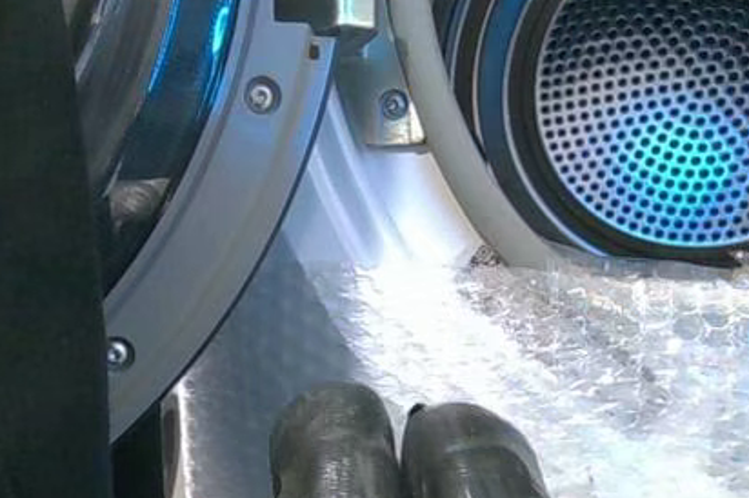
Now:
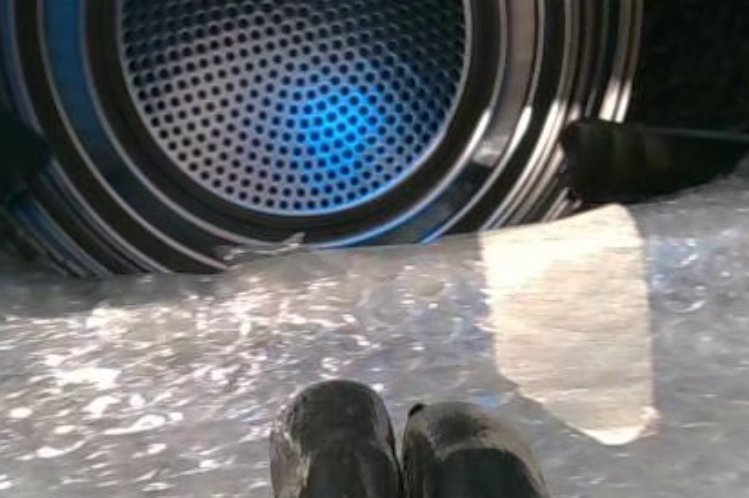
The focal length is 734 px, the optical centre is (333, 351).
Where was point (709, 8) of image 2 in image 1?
out of view
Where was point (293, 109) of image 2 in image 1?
[687, 147]
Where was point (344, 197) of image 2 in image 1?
[723, 234]
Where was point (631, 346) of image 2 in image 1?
out of view
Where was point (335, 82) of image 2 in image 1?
[736, 124]
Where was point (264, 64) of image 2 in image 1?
[667, 103]
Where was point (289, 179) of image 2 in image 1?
[671, 210]
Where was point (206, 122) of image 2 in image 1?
[600, 151]
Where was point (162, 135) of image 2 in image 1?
[558, 158]
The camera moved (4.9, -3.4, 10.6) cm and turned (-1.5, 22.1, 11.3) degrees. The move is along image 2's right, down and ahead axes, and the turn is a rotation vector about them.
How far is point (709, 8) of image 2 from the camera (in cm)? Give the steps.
In image 1: out of view, so can't triangulate
Depth ≈ 59.0 cm
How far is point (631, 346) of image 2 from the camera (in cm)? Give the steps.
In image 1: out of view, so can't triangulate
Depth ≈ 15.8 cm
